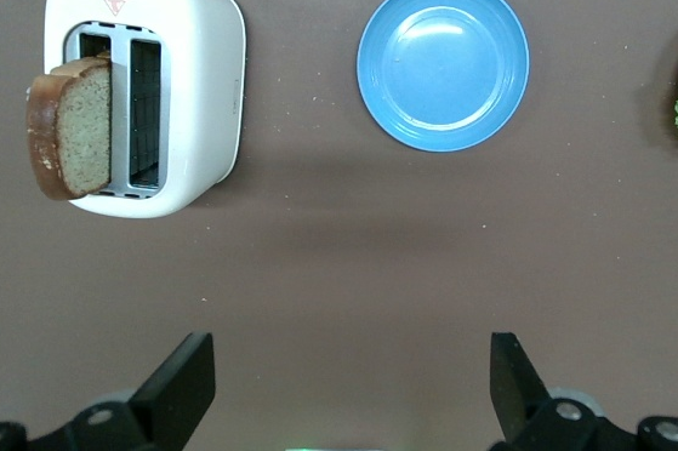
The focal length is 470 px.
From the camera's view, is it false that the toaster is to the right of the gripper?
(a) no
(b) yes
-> (b) yes
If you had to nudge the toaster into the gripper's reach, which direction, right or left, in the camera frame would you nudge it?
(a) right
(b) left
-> (a) right
